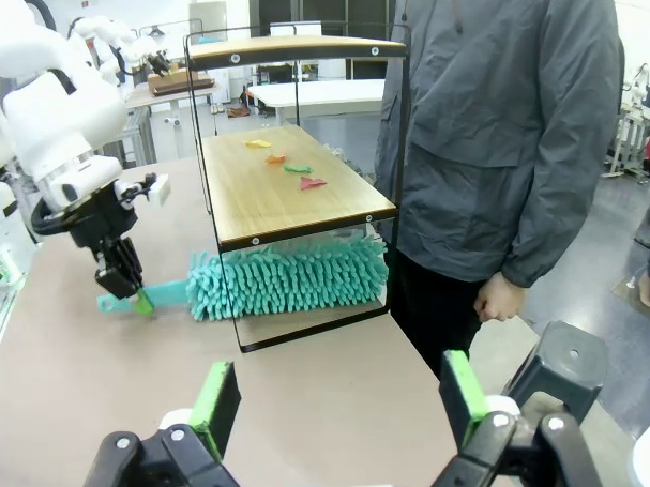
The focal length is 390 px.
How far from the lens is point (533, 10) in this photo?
38.6 cm

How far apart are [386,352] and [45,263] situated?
665 mm

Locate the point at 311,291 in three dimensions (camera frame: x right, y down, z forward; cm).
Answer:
(-1.9, 6.6, 52.6)

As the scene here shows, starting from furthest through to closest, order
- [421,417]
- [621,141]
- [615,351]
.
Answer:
[621,141] → [615,351] → [421,417]

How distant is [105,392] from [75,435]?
71 millimetres

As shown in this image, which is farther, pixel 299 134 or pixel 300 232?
pixel 299 134

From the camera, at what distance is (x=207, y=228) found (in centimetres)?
72.5

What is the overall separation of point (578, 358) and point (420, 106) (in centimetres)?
88.5

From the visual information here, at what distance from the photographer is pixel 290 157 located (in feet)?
1.899

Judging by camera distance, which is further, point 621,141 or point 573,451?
point 621,141

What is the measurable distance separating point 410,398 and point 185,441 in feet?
1.176

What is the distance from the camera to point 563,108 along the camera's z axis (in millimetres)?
403

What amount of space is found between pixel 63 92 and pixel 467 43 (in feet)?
1.808

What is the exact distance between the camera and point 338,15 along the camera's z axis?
6.507 metres

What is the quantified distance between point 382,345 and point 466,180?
10.93 inches

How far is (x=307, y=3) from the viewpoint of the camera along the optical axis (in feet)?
20.273

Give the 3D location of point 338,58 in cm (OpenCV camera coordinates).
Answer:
(1.3, -16.6, 31.8)

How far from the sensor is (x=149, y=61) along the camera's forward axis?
2.020m

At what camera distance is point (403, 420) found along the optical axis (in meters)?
0.377

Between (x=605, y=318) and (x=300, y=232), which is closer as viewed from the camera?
(x=300, y=232)

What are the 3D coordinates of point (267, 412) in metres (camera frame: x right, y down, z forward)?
(-0.063, 0.183, 0.388)

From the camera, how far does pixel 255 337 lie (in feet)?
1.593

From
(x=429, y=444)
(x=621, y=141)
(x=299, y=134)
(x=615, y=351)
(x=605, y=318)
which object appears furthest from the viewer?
(x=621, y=141)
